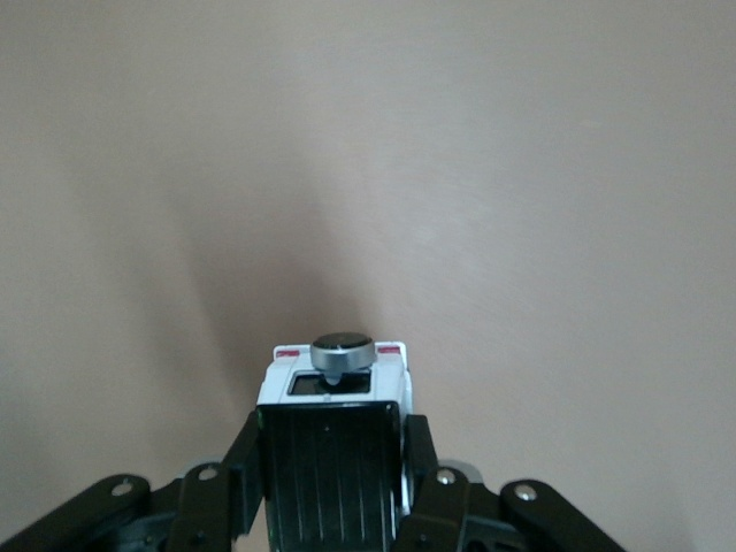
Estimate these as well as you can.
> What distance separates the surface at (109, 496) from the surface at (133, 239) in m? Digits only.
0.155
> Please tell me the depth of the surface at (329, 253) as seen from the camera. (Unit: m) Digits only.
0.233
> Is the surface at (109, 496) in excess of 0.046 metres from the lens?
Yes
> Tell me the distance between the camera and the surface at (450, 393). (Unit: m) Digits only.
0.242
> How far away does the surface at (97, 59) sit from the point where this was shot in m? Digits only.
0.220
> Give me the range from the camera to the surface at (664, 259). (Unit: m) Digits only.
0.240
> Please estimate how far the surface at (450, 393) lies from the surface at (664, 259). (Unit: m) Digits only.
0.137
